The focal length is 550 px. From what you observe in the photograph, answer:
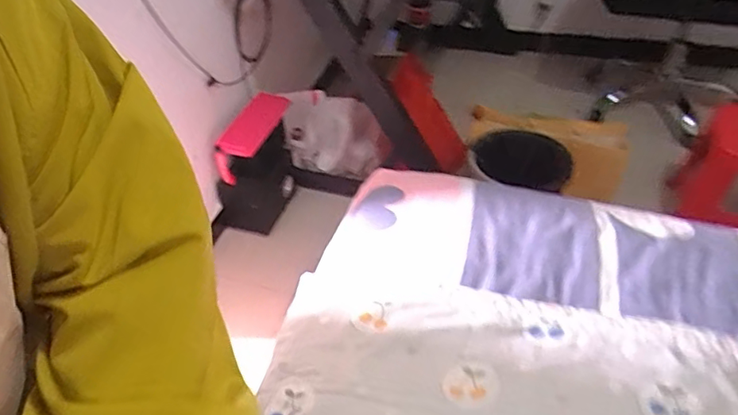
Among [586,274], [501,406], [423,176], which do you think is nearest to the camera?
[501,406]

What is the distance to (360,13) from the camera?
1361 mm

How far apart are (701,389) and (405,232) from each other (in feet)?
1.642

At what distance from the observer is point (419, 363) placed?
80.1 centimetres

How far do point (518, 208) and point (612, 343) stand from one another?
331 millimetres

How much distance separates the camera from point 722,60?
2164 millimetres

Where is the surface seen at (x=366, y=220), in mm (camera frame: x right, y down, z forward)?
(-7, 25, 1106)

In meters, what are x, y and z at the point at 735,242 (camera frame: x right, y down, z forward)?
(0.630, 0.060, 1.042)

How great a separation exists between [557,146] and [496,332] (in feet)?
3.364

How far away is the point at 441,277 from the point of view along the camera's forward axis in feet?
3.069

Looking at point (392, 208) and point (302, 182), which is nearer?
point (392, 208)

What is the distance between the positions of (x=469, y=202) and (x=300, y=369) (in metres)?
0.489

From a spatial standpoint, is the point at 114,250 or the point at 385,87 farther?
the point at 385,87

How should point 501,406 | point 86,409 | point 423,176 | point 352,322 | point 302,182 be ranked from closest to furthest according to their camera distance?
point 86,409
point 501,406
point 352,322
point 423,176
point 302,182

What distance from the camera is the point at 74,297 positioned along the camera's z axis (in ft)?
0.814

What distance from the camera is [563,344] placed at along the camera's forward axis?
2.707 ft

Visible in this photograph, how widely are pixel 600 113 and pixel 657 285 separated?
1.408 meters

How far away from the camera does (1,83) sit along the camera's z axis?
0.655 ft

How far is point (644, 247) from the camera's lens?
40.90 inches

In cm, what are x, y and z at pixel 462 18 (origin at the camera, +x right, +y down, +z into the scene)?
(40.6, -83.4, 248.8)

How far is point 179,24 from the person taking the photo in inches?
62.86

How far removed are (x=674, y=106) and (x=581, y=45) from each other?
577 mm
